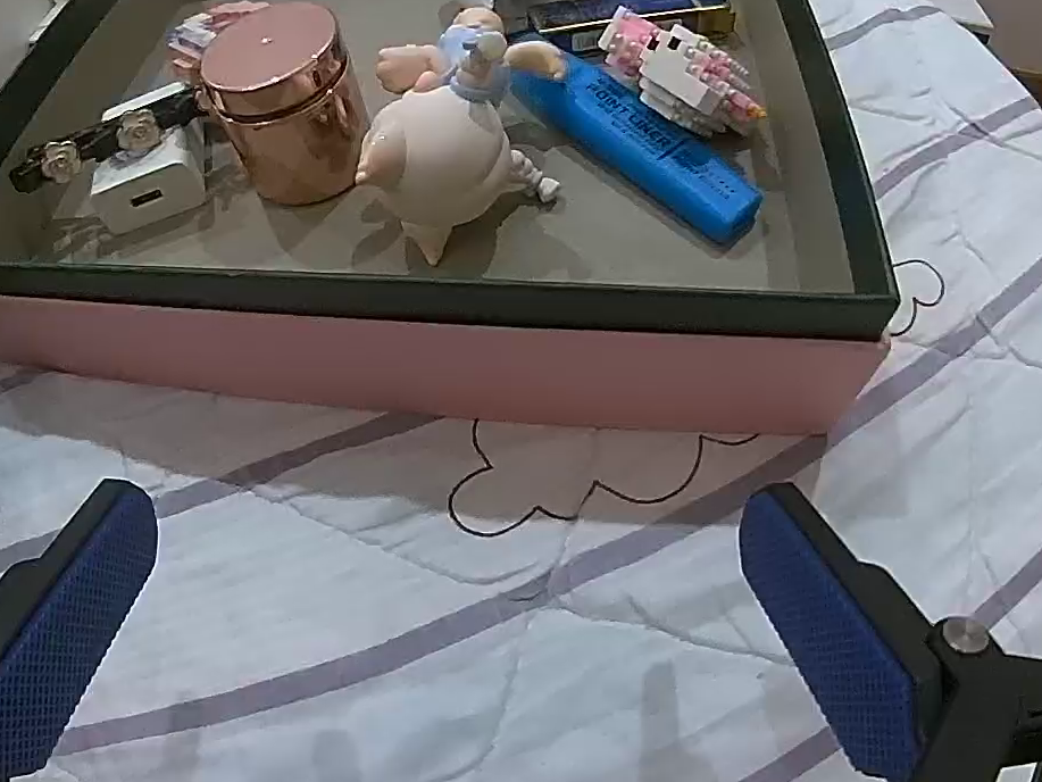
Prompt: Please work out how wide the rose-gold jar @ column 276, row 74 is. Use centimeters. No need to be exact. Return JSON.
Response: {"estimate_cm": 4}

Prompt: what is distance of the blue highlighter @ column 592, row 109 to the camera
Use centimeters. No need to be exact. Return JSON.
Response: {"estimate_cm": 22}

Prompt: Tell me how far it is between the blue highlighter @ column 592, row 109 and the rose-gold jar @ column 276, row 74. Use centimeters. No need to be exact. Return JSON.
Response: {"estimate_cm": 10}

